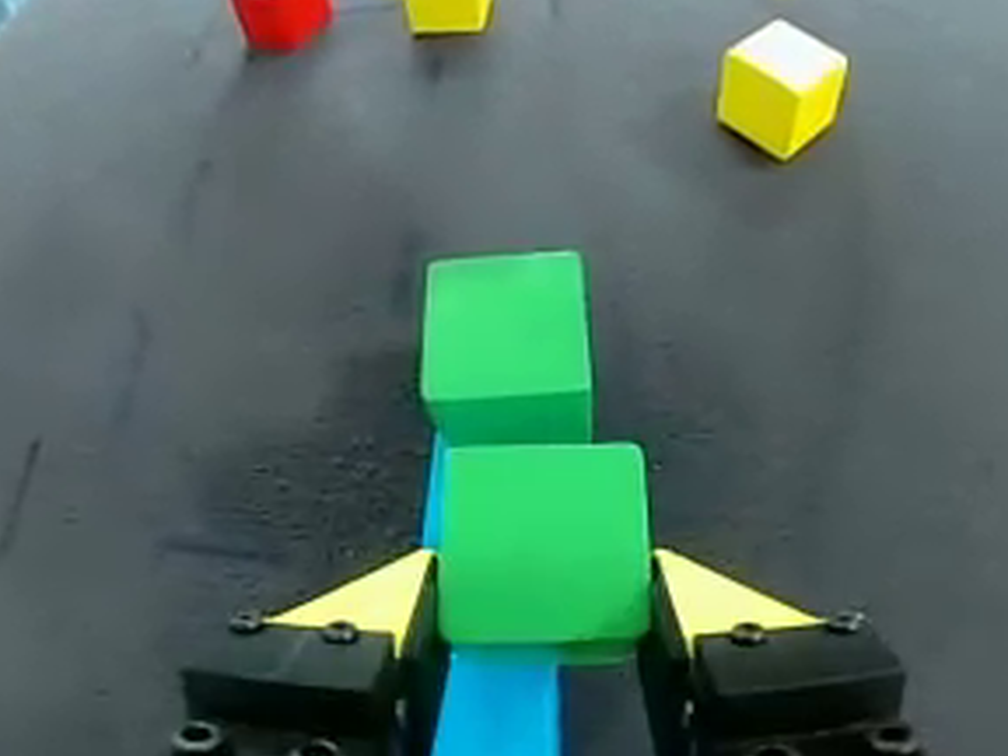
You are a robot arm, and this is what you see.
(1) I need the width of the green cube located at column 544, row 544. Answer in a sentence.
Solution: The real-world width of the green cube located at column 544, row 544 is close to 3.2 cm.
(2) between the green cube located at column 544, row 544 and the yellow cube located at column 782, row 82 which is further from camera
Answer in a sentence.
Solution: Checking the green cube located at column 544, row 544 against the yellow cube located at column 782, row 82, the farther from the camera turns out to be the yellow cube.
